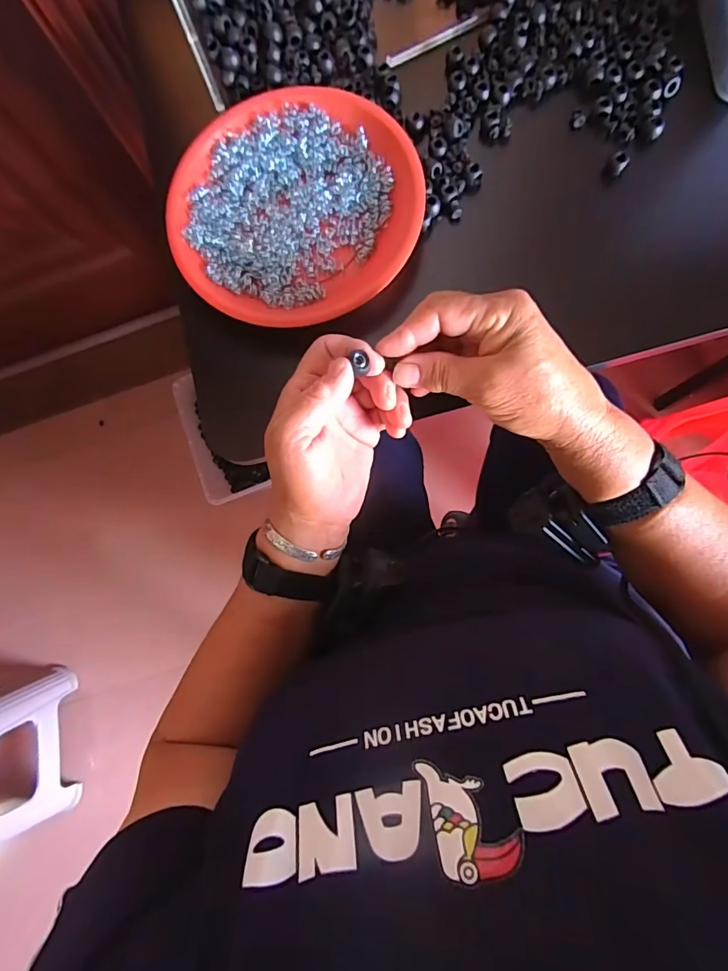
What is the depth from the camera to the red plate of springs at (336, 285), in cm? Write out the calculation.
Opposite edges: (164, 212), (425, 210)
True size parallel to the image plane: about 20.4 cm
Size in the image = sqrt((425 - 164)^2 + (212 - 210)^2) = 261 px
Focal length: about 460 px
Distance = focal length * true size / size in the image = 460 * 20.4 / 261 = 36.0 cm
